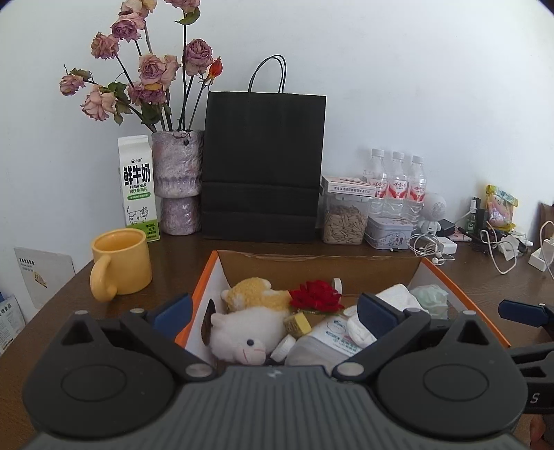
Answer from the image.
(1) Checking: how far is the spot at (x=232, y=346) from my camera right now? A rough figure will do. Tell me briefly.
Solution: Around 9in.
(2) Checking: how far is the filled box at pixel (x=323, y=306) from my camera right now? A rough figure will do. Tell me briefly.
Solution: Around 10in.
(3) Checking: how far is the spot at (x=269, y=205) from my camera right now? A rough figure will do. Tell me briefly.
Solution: Around 22in.
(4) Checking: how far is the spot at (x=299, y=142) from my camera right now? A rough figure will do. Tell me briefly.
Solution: Around 20in.
